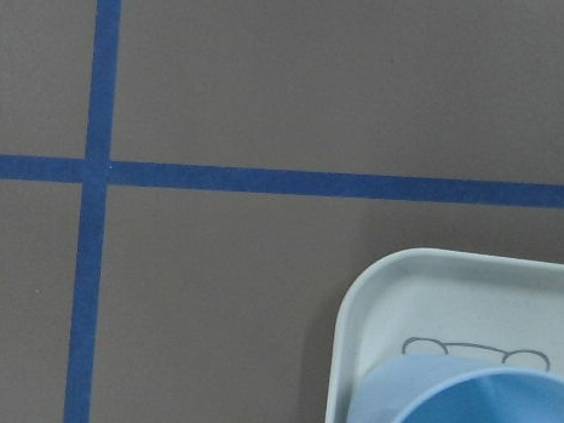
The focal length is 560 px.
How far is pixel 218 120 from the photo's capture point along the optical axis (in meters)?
0.231

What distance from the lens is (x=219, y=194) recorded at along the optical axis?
0.751 ft

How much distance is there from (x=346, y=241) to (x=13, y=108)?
146 millimetres

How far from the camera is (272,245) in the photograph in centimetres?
22.8

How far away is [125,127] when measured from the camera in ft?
0.752

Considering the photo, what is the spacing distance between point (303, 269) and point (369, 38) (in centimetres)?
10.1

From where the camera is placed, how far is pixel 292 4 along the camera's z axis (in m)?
0.237

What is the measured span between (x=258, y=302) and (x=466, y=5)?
0.500ft

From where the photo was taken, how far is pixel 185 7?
234mm

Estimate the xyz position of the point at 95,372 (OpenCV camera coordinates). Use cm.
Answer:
(-7.4, 6.3, 22.1)

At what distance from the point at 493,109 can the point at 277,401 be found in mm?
149

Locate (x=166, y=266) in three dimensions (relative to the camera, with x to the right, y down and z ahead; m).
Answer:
(-0.046, 0.022, 0.225)

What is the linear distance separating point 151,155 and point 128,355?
0.263 feet

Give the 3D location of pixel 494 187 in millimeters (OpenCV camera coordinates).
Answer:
(88, -10, 234)

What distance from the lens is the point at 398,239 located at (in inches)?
9.07

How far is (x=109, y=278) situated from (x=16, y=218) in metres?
0.044

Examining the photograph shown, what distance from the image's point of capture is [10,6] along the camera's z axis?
231mm

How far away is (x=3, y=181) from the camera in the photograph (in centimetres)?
22.5
